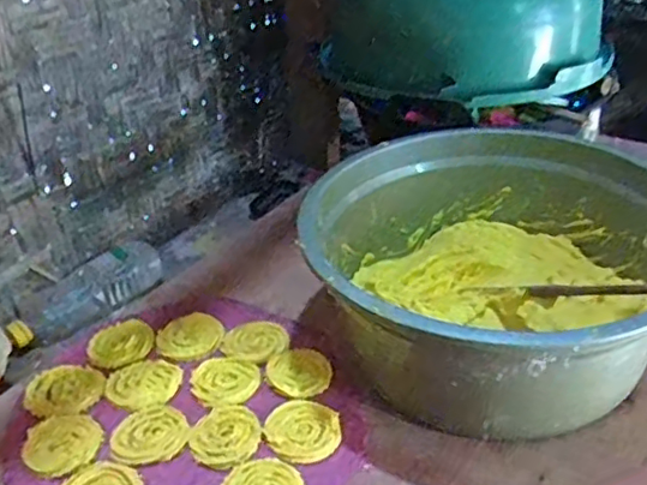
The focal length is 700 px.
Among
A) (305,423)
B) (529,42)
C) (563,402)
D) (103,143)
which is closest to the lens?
(563,402)

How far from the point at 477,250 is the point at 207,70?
0.581m

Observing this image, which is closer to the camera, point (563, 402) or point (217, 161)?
point (563, 402)

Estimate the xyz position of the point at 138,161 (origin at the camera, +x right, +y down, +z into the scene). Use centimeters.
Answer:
(-29.4, -12.9, 113.8)

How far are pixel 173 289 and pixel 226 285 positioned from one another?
8.8cm

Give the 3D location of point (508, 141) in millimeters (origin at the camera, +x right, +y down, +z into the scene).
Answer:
(241, -132, 903)

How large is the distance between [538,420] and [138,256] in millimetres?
649

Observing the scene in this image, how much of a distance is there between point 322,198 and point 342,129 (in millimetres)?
650

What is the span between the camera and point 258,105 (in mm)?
1320

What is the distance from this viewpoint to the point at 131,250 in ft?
3.505

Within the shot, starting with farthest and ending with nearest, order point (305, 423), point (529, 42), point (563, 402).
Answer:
point (529, 42)
point (305, 423)
point (563, 402)

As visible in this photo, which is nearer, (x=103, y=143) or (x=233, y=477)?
(x=233, y=477)

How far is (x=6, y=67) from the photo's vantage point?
909 mm

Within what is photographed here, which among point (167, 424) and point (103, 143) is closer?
point (167, 424)

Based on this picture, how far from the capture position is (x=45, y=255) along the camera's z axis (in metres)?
1.036

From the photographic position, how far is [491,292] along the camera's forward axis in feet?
2.508

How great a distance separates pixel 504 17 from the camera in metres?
0.930

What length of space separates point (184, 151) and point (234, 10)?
0.257 meters

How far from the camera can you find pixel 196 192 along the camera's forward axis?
124.2 centimetres

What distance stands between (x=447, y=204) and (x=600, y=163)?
0.206 m

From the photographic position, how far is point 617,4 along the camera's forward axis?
1992 millimetres

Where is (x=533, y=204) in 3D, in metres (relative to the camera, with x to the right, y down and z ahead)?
(0.280, -0.050, 0.919)

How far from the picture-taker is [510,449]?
0.684 meters
